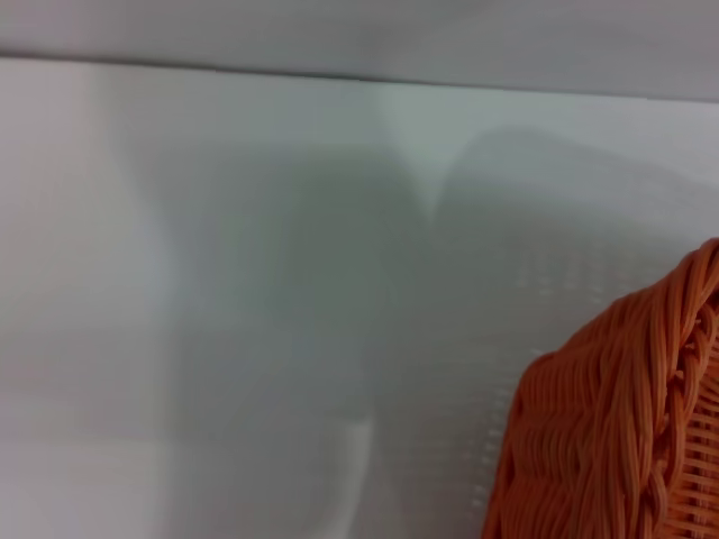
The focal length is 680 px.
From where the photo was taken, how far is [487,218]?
297mm

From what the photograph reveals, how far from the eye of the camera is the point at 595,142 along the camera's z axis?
0.312m

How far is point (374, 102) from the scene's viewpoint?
294 mm

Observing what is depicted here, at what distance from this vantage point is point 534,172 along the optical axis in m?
0.305

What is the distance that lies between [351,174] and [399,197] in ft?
0.074

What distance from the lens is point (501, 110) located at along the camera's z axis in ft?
1.000

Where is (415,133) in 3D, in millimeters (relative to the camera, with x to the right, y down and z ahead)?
(27, -61, 297)

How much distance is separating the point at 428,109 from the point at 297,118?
58mm

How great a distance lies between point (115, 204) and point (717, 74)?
0.257 metres

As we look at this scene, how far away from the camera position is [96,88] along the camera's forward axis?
0.921 ft

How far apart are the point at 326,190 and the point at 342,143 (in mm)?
22

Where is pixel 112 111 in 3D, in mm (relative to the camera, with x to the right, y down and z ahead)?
(-97, -65, 280)

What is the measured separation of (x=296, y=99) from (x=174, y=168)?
0.058 meters

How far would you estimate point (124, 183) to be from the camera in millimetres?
275

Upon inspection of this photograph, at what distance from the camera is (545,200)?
11.94 inches

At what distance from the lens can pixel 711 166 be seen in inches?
12.53

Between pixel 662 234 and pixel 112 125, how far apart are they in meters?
0.240

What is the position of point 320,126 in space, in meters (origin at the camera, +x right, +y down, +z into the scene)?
(-0.013, -0.062, 0.290)
